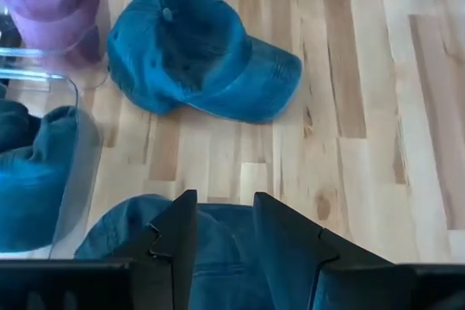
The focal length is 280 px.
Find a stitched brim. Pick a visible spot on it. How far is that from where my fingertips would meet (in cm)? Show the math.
Where the fingertips would meet: pixel (232, 206), depth ≈ 11.0 cm
Stitched brim: pixel (252, 100), depth ≈ 37.9 cm
Forward = object depth - fingertip depth = 37.9 - 11.0 = 26.9 cm
Right of the fingertips ≈ 5.3 cm
Down from the fingertips ≈ -9.7 cm
Distance = √(forward² + right² + down²) = √(26.9² + 5.3² + (-9.7)²) = 29.1 cm
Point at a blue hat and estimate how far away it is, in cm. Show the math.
Pixel: (188, 59)
Edges: (107, 49), (301, 67)
Apparent size = √((301 - 107)² + (67 - 49)²) = 195 px
True size ≈ 26.8 cm
Depth = focal length × true size / apparent size = 280 × 26.8 / 195 = 38.5 cm
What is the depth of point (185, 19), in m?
0.372
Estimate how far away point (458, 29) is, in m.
0.443
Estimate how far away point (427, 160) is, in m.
0.384
